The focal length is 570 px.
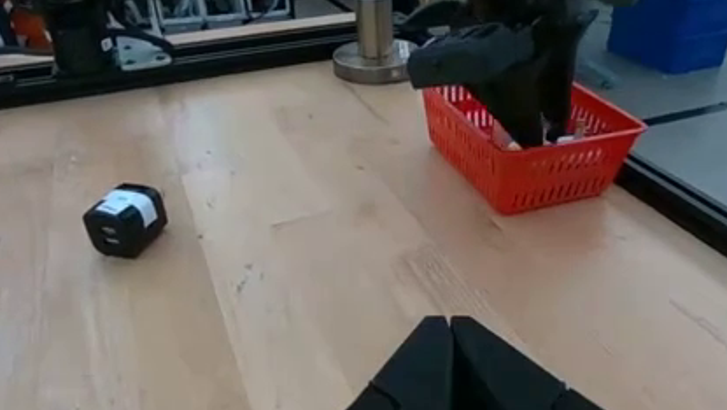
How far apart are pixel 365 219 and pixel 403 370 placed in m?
0.317

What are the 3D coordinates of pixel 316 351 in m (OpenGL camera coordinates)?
(-0.024, -0.076, -0.292)

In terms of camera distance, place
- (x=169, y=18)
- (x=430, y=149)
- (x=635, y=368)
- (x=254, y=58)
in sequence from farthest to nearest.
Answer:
(x=169, y=18) > (x=254, y=58) > (x=430, y=149) > (x=635, y=368)

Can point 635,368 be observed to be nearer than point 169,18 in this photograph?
Yes

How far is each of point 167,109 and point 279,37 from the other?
0.625 ft

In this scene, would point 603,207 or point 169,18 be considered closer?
point 603,207

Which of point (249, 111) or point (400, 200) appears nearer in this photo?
point (400, 200)

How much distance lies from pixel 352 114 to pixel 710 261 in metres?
0.327

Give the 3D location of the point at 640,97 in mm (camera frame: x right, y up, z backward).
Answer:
(1323, 513, -2665)

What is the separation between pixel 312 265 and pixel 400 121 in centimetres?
21.7

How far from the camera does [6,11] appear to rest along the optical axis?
226.1 cm

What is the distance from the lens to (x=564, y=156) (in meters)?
0.371

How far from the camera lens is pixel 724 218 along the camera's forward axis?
13.80 inches

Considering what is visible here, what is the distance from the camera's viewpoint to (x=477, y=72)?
0.306m

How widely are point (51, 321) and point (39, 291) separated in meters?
0.032

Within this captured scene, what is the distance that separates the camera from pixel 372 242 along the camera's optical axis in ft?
1.219

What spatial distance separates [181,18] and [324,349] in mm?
2021

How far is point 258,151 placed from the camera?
1.597 feet

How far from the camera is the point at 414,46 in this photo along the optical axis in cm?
64.4

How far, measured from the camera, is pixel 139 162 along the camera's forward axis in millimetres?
478

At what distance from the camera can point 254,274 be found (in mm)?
348

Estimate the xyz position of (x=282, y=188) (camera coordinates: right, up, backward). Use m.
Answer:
(-0.060, 0.012, -0.432)

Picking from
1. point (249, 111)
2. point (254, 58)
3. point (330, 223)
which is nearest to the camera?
point (330, 223)
